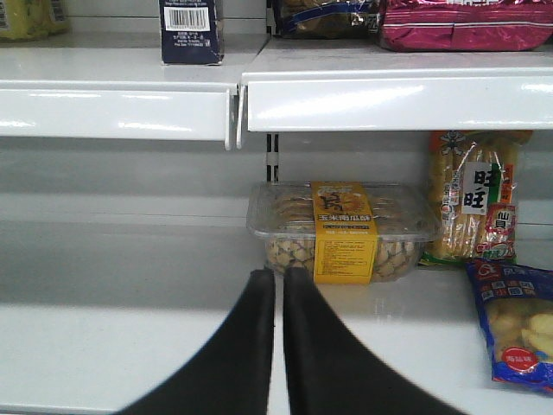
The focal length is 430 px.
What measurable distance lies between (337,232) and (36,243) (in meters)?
0.482

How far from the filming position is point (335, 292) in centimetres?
55.9

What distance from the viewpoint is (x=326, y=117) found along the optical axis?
250mm

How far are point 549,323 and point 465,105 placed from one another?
335 mm

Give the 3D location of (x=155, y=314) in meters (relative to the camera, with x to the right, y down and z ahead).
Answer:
(-0.149, 0.149, 0.532)

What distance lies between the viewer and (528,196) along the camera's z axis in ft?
2.164

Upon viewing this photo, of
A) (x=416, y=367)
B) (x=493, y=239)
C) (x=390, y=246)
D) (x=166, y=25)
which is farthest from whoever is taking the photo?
(x=493, y=239)

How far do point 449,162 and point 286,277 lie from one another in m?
0.538

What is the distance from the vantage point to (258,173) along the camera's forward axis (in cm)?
67.3

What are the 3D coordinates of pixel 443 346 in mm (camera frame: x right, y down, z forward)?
(187, 170, 481)

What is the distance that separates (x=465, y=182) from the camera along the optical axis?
0.588m

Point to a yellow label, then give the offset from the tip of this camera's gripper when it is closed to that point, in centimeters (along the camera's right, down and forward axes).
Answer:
(341, 228), offset (8.1, 1.3, 40.6)

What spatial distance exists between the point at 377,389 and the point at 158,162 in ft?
2.123

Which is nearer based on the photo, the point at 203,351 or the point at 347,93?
the point at 203,351

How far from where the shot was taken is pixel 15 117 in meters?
0.274

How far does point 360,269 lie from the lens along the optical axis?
552mm

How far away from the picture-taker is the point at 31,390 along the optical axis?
17.39 inches

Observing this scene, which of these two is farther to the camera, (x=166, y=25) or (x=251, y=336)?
(x=166, y=25)
